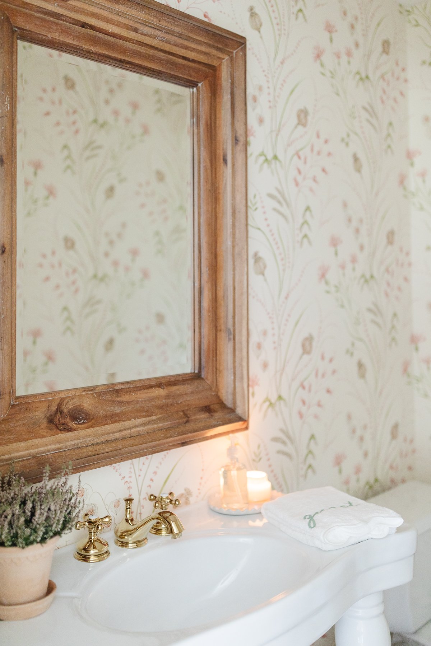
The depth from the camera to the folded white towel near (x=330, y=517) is 1.43 m.
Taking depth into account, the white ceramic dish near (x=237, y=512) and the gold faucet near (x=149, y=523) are 0.21 m apart.
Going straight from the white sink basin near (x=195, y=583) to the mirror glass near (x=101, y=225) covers 0.67 m.
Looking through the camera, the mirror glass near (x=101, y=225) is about 1.49 m away.
